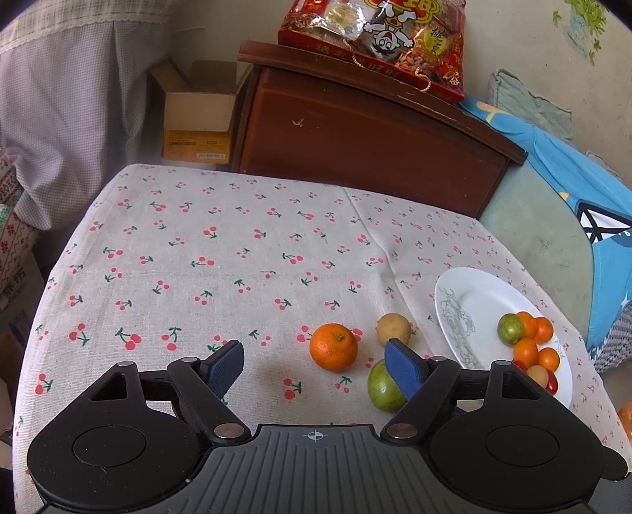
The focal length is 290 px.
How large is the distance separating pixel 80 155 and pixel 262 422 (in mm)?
448

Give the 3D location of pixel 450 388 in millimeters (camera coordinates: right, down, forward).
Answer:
(41, 35, 78)

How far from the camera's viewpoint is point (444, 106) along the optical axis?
1.109ft

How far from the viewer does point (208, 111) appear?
0.417 m

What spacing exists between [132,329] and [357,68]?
35.8cm

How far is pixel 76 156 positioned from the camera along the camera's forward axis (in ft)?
1.014

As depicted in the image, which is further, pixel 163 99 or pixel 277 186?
pixel 163 99

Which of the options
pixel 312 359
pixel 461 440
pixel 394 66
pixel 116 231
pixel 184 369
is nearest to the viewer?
pixel 461 440

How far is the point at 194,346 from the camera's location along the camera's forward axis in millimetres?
170

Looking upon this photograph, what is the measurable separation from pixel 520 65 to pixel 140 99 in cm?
103.3

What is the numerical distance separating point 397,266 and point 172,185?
0.258 metres

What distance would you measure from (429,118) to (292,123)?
196 millimetres

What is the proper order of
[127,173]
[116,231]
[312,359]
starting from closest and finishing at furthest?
[312,359]
[116,231]
[127,173]

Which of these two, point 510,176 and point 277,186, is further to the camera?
point 510,176

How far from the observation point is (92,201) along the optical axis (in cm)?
34.4

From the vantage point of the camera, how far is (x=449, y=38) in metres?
0.413

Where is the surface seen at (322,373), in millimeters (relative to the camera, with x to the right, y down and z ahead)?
(3, 65, 185)

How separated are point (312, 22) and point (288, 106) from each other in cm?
26.8

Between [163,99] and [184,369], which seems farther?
[163,99]

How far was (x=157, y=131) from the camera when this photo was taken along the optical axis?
434 mm

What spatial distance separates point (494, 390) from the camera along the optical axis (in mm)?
71

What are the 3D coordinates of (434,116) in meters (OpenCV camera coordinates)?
(0.165, -0.221, 0.348)

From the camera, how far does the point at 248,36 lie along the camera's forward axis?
0.539 meters
